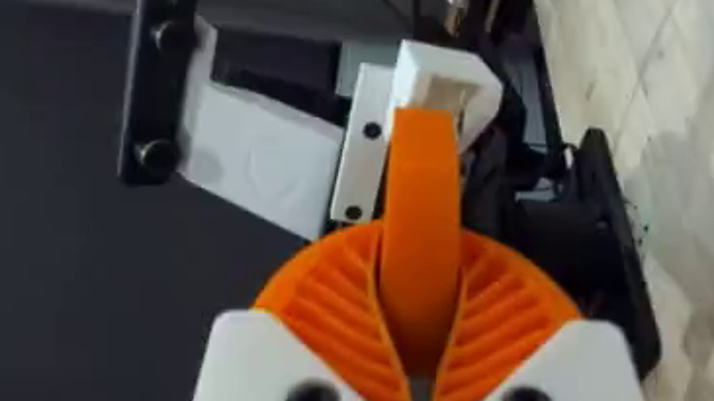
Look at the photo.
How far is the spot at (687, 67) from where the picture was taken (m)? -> 0.411 meters
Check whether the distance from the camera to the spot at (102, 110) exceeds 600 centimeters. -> No
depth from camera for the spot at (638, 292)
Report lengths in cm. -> 42.9 centimeters
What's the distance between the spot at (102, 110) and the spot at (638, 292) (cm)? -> 270.1 centimeters
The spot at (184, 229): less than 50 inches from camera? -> No
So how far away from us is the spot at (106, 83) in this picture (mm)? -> 2942 millimeters
